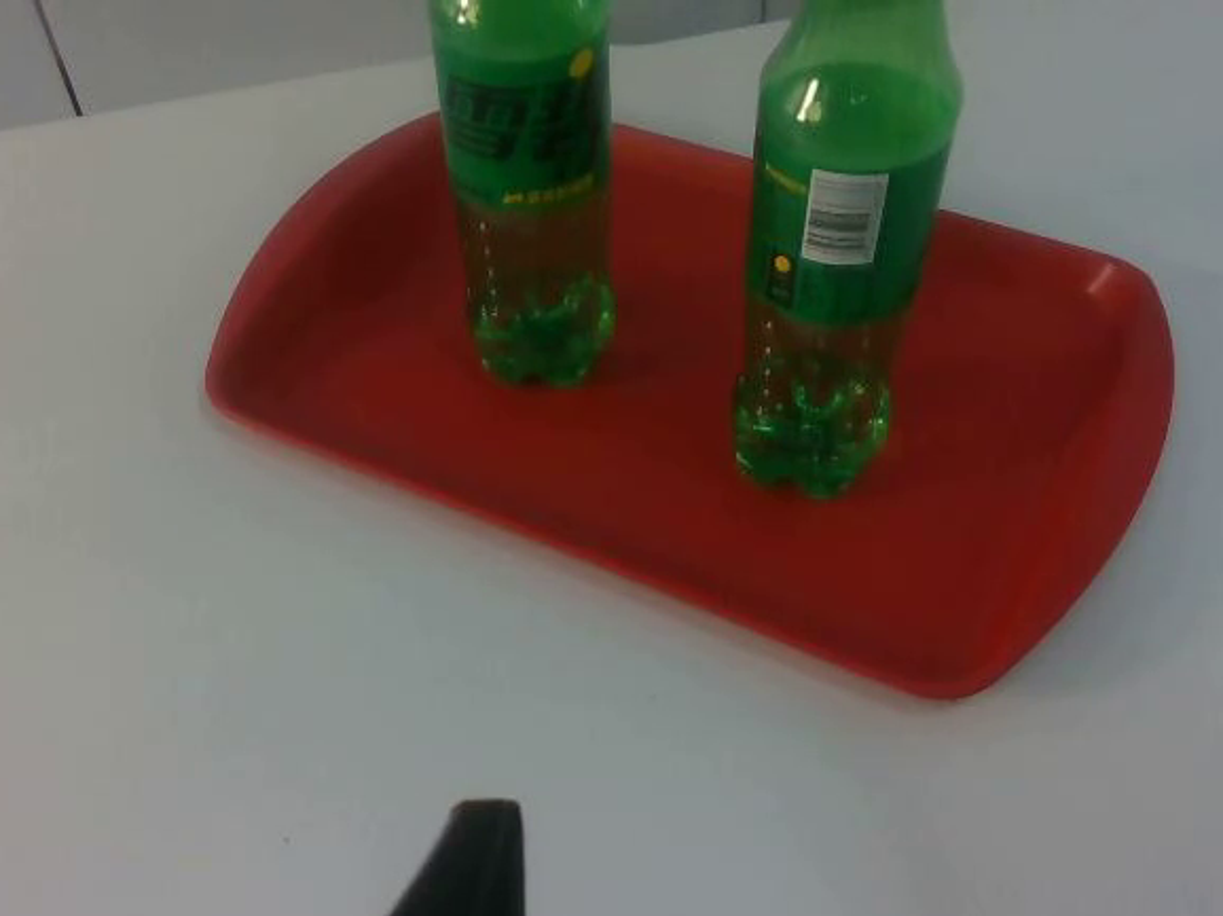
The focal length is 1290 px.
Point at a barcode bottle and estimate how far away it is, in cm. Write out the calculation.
Location: (834, 257)
Edge pixels: (749, 237), (924, 252)
Size in the image = sqrt((924 - 749)^2 + (252 - 237)^2) = 176 px
Actual size: about 5.7 cm
Depth = focal length * actual size / size in the image = 1290 * 5.7 / 176 = 41.8 cm
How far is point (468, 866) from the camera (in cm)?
10.1
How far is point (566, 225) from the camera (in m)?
0.49
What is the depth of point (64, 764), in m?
0.45
